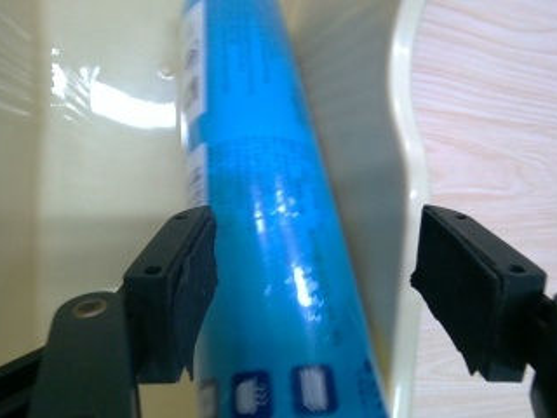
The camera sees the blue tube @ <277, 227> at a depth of 12.8 cm.
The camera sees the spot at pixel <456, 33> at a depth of 29.7 cm.
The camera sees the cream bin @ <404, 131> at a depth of 12.4 cm.
